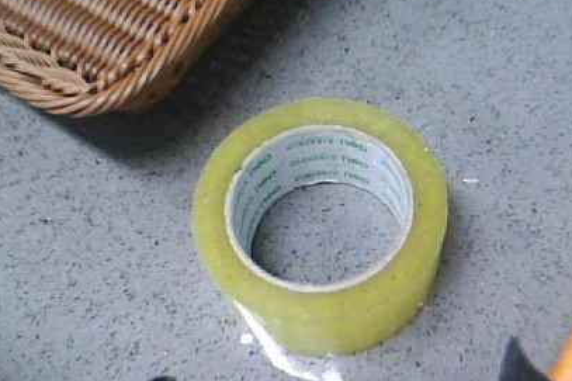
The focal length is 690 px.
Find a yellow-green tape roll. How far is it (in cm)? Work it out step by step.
Location: (309, 142)
Endpoints: (237, 130), (416, 310)
Apparent size = √((416 − 237)² + (310 − 130)²) = 254 px
Physical size ≈ 11.5 cm
Distance from the camera = focal length × physical size ÷ apparent size = 690 × 11.5 ÷ 254 = 31.2 cm
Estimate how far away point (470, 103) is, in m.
0.373
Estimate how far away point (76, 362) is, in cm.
32.5
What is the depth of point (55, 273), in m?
0.346
